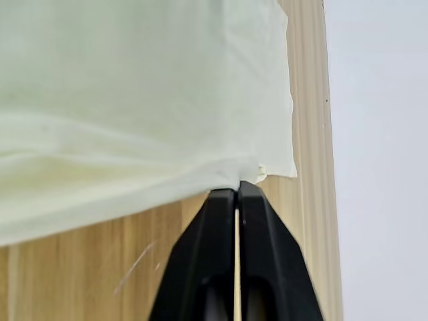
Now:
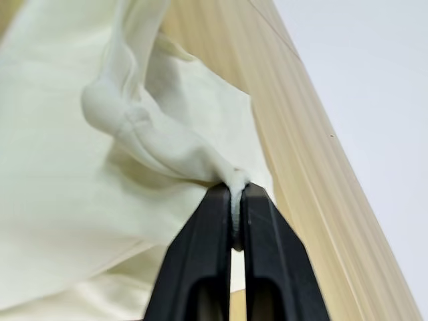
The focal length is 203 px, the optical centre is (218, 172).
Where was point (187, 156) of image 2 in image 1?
moved
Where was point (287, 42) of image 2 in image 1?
out of view
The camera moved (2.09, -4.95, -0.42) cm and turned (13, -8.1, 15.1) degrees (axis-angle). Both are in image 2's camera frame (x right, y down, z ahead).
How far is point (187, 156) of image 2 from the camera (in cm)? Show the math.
In image 1: it moved, so can't triangulate
Depth by eye ≈ 8.9 cm
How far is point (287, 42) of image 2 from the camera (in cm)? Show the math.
In image 1: out of view, so can't triangulate
Depth by eye ≈ 64.5 cm
